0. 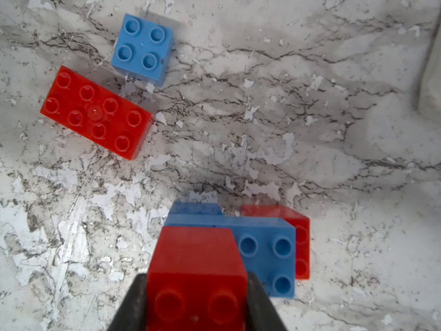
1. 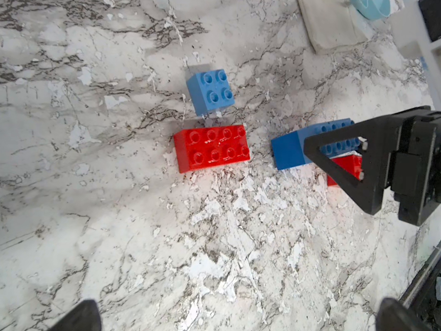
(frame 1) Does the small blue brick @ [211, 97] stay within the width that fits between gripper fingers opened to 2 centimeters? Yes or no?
No.
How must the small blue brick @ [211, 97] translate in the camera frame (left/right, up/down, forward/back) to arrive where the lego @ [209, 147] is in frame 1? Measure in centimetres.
left 0.1, down 4.1, back 0.9
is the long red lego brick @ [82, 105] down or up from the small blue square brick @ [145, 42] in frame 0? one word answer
down
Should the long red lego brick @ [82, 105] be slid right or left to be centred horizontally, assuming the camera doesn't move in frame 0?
right
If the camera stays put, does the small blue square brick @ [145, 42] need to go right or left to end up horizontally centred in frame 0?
right
